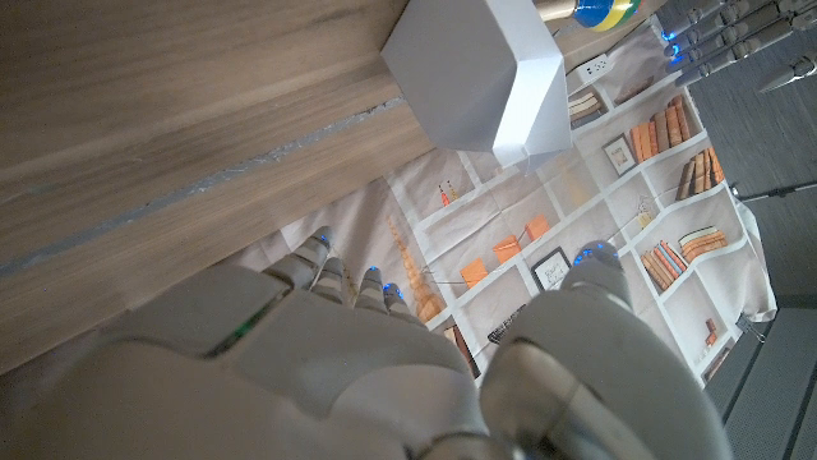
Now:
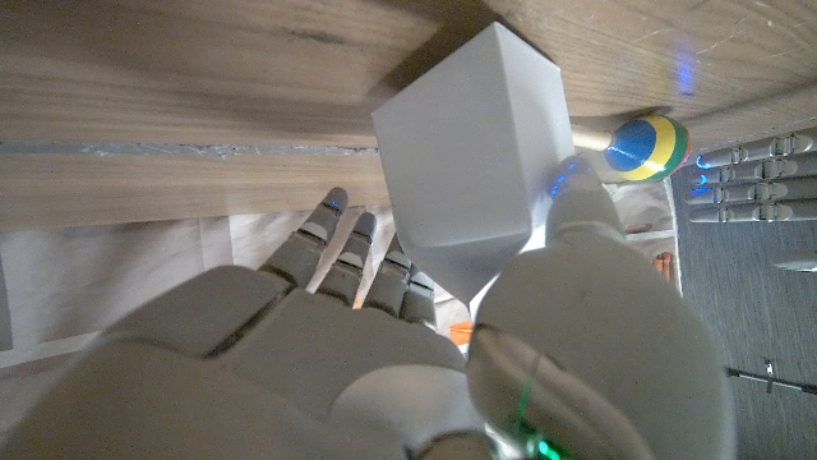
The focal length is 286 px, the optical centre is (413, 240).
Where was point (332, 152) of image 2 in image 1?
[352, 122]
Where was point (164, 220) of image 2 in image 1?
[234, 252]
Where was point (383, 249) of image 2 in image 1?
[412, 205]
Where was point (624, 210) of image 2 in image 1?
[621, 77]
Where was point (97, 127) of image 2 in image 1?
[202, 163]
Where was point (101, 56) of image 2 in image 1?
[210, 97]
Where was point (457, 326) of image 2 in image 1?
[500, 245]
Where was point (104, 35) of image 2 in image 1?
[213, 77]
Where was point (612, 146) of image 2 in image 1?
[578, 6]
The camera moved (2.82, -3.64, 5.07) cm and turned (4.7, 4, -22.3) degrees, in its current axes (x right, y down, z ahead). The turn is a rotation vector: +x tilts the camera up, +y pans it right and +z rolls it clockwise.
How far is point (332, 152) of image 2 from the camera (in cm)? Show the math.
In image 1: (352, 122)
Lens distortion: small, but non-square pixels can throw off triangulation
Estimated depth: about 23.7 cm
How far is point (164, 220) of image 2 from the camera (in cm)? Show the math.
In image 1: (234, 252)
Lens distortion: small
Without the rotation = (234, 252) rotated by (-4.7, -4, 22.3) degrees = (211, 200)
Shift in x = 211 - 164 = 47 px
Pixels from centre = 211 - 413 = -202 px
Depth = (focal length * move right - pixels from centre * move ahead) / shift = (286 * 2.82 - (-202) * 5.07) / 47 = (806.52 - (-1024.14)) / 47 = 1830.66 / 47 = 39.0 cm
